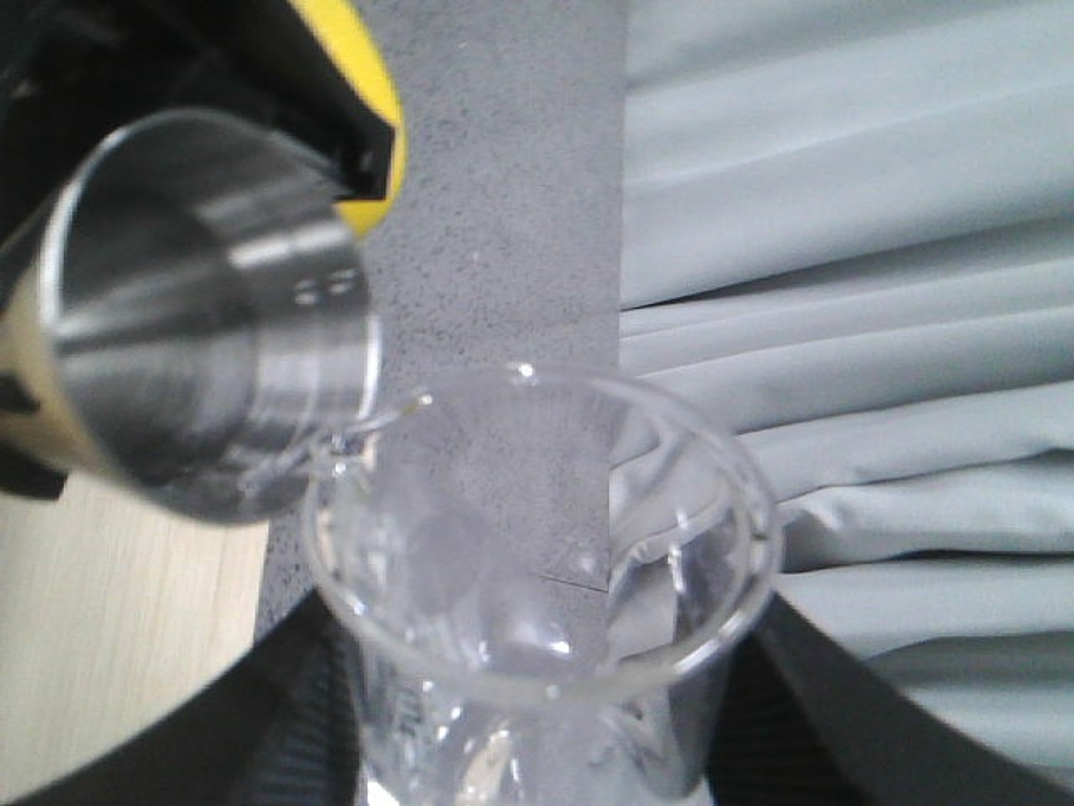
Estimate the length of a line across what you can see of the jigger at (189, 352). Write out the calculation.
Physical size ≈ 5.0 cm
Opposite edges: (189, 109), (189, 514)
Apparent size = 514 − 109 = 405 px
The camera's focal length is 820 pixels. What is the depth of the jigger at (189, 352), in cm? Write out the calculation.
Distance from the camera = focal length × physical size / apparent size = 820 × 5.0 / 405 = 10.1 cm
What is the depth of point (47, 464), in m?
0.117
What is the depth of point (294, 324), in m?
0.117
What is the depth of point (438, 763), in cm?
8.8
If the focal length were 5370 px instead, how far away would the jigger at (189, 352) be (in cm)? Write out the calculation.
Distance from the camera = focal length × physical size / apparent size = 5370 × 5.0 / 405 = 66.3 cm
